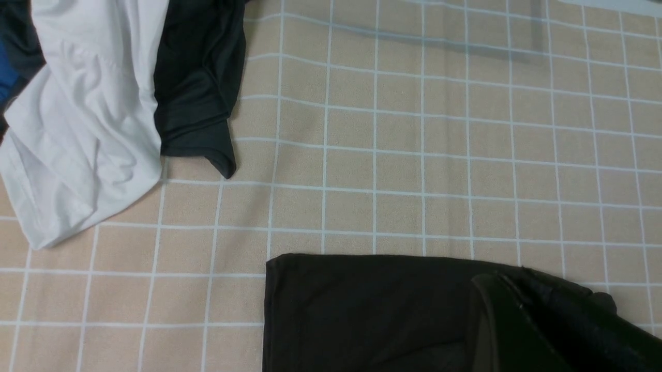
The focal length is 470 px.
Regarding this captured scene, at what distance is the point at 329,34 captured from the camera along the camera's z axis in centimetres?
45.2

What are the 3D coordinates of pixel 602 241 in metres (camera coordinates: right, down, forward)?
(0.273, 0.050, 0.474)

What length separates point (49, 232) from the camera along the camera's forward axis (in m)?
0.36

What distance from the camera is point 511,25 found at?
0.50 m

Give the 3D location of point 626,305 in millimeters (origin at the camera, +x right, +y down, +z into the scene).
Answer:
(292, 113, 466)

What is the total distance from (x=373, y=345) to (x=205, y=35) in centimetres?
30.8

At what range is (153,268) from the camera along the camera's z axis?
385mm

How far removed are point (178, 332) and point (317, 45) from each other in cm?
28.6

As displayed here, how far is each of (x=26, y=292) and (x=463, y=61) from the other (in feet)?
1.45

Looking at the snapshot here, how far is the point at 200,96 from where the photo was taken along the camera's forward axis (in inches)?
16.10

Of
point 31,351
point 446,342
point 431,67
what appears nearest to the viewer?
point 31,351

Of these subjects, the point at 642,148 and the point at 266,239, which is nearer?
the point at 266,239

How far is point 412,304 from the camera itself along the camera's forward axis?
41.5cm

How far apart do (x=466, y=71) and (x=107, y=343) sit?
41.0cm

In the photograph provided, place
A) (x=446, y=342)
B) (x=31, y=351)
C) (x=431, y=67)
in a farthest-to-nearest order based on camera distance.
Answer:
(x=431, y=67), (x=446, y=342), (x=31, y=351)

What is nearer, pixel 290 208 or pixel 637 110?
pixel 290 208

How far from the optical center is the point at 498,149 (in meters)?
0.47

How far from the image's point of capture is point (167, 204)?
39.7 centimetres

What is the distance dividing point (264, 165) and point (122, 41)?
5.80 inches

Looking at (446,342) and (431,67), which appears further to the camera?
(431,67)

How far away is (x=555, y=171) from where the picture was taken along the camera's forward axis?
47.8cm

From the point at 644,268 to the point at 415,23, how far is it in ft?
1.12

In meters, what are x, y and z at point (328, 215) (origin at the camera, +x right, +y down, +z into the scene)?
(-0.003, 0.022, 0.423)
